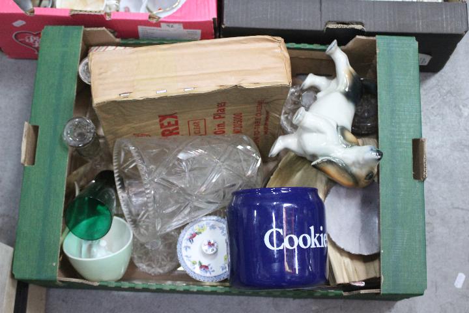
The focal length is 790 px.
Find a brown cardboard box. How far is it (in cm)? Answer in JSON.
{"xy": [193, 89], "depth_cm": 105.6}
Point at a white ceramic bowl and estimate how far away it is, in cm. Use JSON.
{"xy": [103, 263], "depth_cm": 110.6}
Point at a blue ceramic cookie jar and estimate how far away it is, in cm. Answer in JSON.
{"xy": [277, 238], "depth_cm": 100.4}
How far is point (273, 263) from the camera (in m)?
1.002
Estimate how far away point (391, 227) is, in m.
1.083
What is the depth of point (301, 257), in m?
1.004
